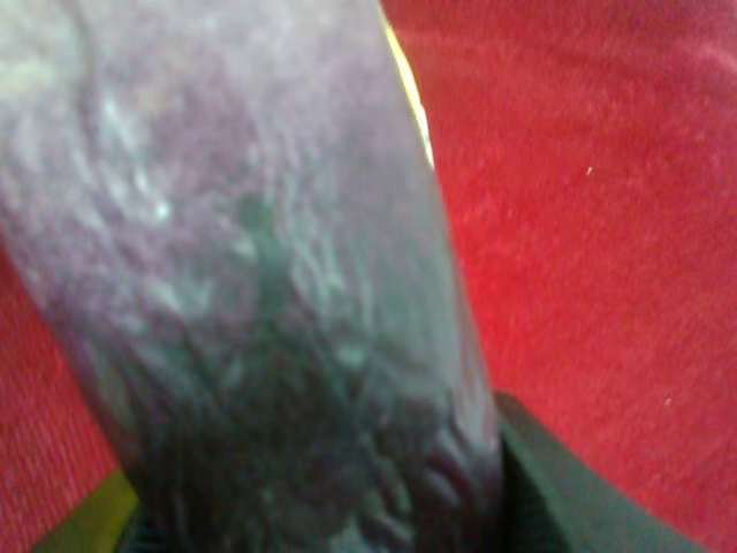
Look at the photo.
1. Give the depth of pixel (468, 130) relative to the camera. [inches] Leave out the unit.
11.2
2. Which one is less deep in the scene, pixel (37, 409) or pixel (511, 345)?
pixel (37, 409)
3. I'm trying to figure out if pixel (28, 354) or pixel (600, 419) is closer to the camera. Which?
pixel (28, 354)
